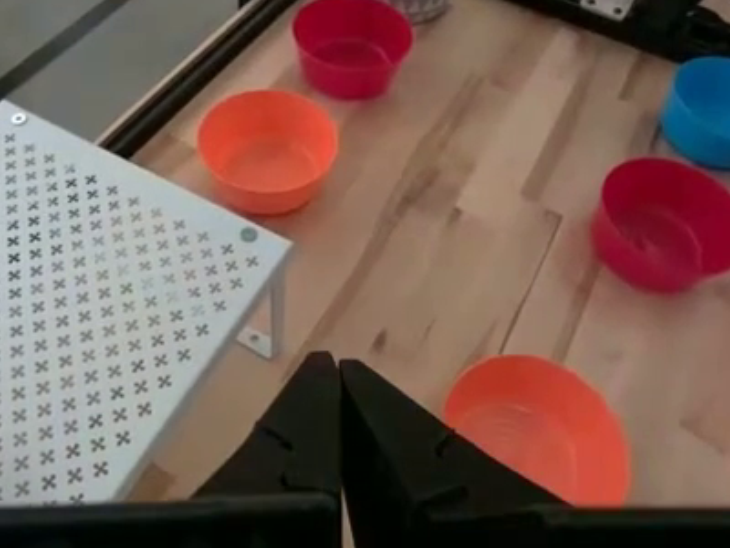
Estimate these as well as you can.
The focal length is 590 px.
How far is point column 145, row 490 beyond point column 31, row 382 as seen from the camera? 0.108m
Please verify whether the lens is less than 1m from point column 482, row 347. yes
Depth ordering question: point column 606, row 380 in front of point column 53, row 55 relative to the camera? yes
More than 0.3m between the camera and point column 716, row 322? yes
